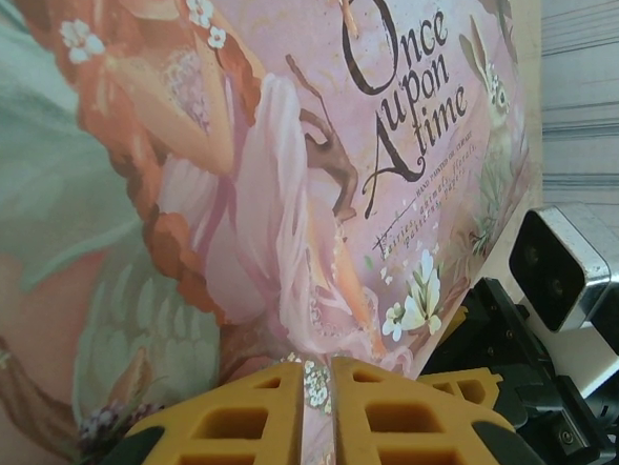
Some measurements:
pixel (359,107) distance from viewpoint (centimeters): 11
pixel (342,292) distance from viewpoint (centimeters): 11
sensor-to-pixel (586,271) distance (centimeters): 15
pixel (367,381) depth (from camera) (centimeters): 8
